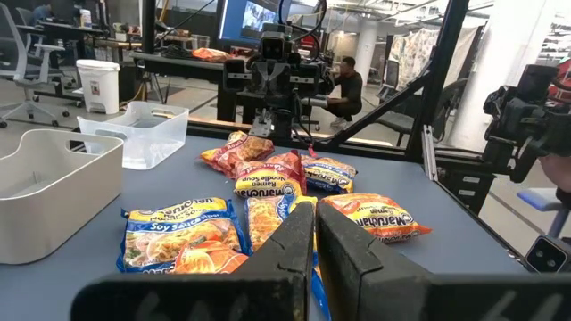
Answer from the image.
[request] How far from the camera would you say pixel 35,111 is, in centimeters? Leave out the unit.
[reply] 318.6
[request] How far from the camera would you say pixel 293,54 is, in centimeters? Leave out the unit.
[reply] 57.8
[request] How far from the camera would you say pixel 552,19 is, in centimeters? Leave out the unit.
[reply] 280.1
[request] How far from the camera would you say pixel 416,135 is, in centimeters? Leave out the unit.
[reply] 74.8
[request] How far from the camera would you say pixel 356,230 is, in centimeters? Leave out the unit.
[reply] 8.0
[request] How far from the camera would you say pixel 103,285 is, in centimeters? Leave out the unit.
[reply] 3.5
